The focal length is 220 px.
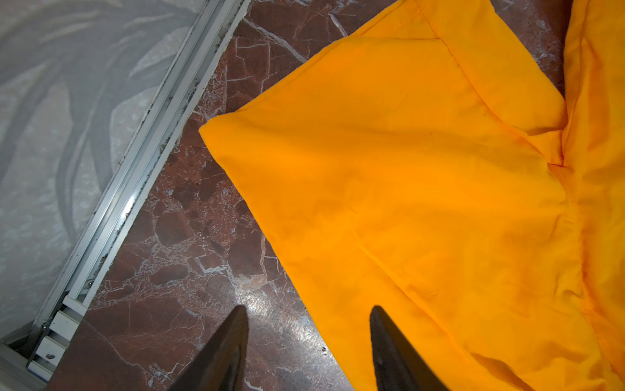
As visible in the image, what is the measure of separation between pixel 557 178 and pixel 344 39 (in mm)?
234

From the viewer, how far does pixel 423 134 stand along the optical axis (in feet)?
0.68

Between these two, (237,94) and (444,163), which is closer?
(444,163)

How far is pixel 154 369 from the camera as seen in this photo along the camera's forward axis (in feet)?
0.73

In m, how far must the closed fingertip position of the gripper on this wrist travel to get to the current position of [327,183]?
0.13

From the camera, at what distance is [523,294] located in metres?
0.20

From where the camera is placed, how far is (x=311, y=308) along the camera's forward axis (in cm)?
21.2

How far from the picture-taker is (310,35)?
0.729 ft

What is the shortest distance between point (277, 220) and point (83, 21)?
0.740 ft

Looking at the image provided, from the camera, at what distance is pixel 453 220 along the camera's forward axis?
20.8 centimetres

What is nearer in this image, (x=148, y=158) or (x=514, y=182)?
(x=514, y=182)

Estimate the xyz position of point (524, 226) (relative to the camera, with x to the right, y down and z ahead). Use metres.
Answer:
(0.200, 0.028, 0.205)

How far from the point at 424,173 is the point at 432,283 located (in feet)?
0.32

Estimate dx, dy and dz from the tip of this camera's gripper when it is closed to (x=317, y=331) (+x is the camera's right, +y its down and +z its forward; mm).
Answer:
(7, 78, 127)

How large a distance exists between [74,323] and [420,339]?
0.37 m

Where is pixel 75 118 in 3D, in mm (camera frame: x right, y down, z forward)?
(-228, -69, 210)

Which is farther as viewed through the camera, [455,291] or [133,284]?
[133,284]

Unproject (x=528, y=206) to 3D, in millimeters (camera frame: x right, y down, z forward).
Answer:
(200, 10, 202)

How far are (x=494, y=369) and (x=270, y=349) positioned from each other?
211 millimetres

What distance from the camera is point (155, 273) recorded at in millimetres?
224

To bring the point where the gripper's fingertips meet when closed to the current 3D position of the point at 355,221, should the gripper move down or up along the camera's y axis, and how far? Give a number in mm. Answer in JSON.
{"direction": "up", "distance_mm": 27}

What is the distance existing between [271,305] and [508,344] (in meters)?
0.23

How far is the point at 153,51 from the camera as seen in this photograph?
0.25 metres

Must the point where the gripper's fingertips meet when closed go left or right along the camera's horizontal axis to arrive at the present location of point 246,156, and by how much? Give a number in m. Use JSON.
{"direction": "left", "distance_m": 0.061}

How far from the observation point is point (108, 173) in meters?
0.27
